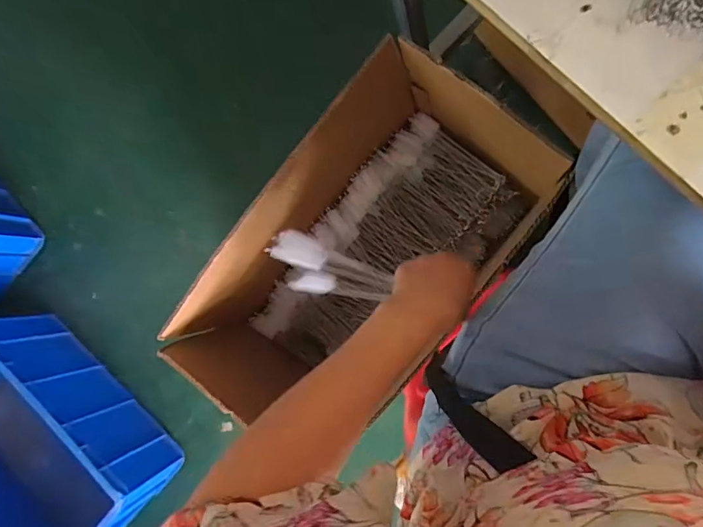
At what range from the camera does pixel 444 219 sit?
0.826 m

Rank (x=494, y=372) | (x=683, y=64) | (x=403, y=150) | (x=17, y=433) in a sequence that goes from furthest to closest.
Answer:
1. (x=17, y=433)
2. (x=403, y=150)
3. (x=494, y=372)
4. (x=683, y=64)

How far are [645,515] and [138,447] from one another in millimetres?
1112

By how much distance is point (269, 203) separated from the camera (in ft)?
2.119

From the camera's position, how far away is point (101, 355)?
117.1cm

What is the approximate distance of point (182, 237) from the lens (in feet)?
3.877

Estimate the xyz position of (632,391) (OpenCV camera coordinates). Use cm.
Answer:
(19.4, 8.8, 31.2)

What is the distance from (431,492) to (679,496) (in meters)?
0.184

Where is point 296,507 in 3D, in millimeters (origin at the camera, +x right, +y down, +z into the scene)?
(-32, 143, 277)

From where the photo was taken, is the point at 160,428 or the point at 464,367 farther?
the point at 160,428

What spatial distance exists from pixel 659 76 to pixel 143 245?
1.159 m

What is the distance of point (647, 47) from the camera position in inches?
10.78

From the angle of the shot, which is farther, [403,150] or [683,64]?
[403,150]

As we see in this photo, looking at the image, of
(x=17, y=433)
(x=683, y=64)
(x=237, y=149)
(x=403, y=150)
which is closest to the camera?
(x=683, y=64)

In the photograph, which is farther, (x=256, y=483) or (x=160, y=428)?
(x=160, y=428)

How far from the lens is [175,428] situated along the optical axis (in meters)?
1.139

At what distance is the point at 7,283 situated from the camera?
1.222 m

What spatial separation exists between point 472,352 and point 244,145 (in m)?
0.850

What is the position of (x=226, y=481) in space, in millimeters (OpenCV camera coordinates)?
(-82, 145, 316)

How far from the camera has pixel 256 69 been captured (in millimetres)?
1051

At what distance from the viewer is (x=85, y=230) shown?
120.3 centimetres

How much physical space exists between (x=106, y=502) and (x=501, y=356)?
88.4 centimetres

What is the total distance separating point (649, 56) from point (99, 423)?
1145mm
